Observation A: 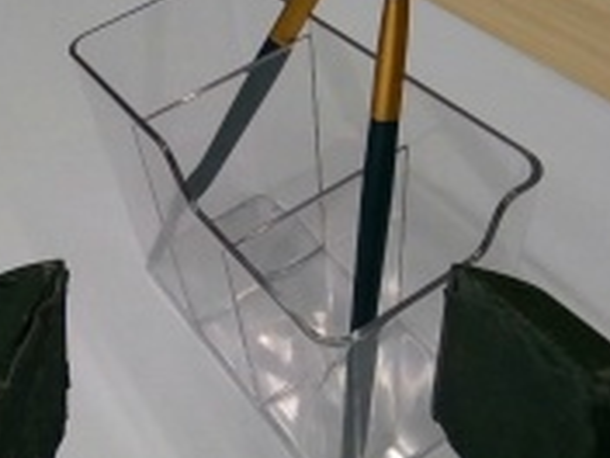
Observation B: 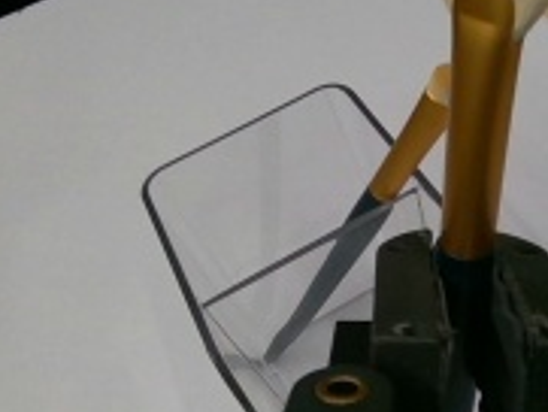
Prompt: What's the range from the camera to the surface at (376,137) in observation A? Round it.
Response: The z-distance from the camera to the surface at (376,137) in observation A is 0.19 m.

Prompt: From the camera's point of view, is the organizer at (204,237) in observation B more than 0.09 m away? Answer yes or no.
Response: yes

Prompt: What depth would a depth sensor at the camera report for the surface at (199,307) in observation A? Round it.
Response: The camera depth at the surface at (199,307) in observation A is 0.24 m.

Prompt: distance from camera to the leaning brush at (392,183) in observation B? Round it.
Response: The camera is separated from the leaning brush at (392,183) in observation B by 0.15 m.

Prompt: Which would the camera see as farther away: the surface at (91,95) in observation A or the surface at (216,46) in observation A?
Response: Comparing how far the surface at (91,95) in observation A and the surface at (216,46) in observation A are from the camera, the farther is the surface at (216,46) in observation A.

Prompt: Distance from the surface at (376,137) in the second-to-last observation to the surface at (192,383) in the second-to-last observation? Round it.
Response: The surface at (192,383) in the second-to-last observation and the surface at (376,137) in the second-to-last observation sit about 0.11 m from each other.

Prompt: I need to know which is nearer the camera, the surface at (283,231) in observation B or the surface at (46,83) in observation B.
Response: Comparing the surface at (283,231) in observation B with the surface at (46,83) in observation B, the nearer to the camera is the surface at (283,231) in observation B.

